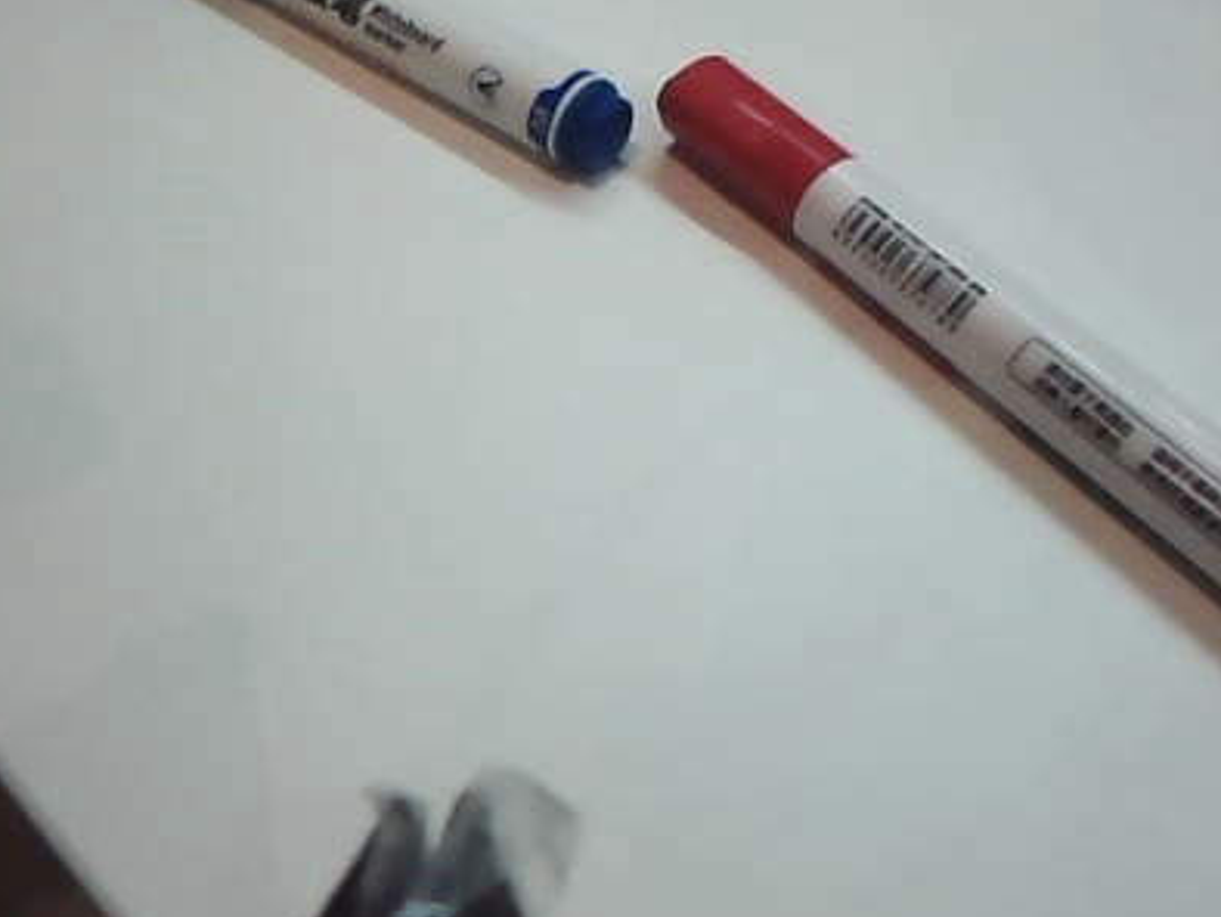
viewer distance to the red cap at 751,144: 0.22 m
